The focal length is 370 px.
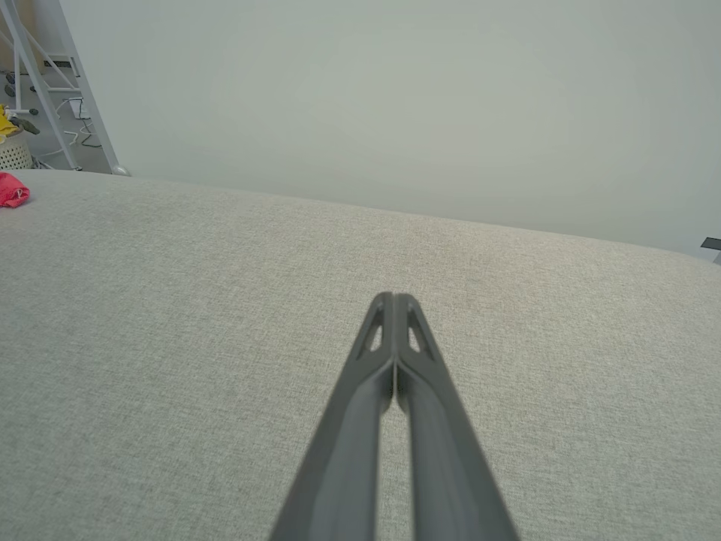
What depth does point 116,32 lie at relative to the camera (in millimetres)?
627

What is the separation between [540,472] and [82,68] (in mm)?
927

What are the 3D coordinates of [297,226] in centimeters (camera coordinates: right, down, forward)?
(-6.9, -4.8, 40.9)

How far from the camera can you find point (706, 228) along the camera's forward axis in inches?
22.08

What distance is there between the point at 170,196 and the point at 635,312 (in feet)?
1.697

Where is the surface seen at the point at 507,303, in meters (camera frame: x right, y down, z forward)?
(0.128, 0.029, 0.314)

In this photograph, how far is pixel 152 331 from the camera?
10.98 inches

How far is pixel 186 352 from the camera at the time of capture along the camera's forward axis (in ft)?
0.870

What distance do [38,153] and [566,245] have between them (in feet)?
6.177

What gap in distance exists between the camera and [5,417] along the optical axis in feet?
0.751

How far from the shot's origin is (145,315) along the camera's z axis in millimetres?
292

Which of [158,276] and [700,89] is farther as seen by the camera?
[700,89]

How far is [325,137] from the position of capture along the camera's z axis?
0.641 m

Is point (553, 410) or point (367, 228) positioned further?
point (367, 228)

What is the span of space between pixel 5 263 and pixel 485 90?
23.58 inches

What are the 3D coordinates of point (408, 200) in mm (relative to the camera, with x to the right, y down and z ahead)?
(90, -129, 671)

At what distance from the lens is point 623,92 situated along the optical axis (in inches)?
18.98

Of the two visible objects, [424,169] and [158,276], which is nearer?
[158,276]

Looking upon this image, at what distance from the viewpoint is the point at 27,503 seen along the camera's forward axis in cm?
19.5

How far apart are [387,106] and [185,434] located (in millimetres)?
527

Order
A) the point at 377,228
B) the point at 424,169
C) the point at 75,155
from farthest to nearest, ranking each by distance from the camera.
the point at 75,155 → the point at 424,169 → the point at 377,228

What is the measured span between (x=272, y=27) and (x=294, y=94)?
0.097 metres

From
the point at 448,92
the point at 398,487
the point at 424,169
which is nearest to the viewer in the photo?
the point at 398,487
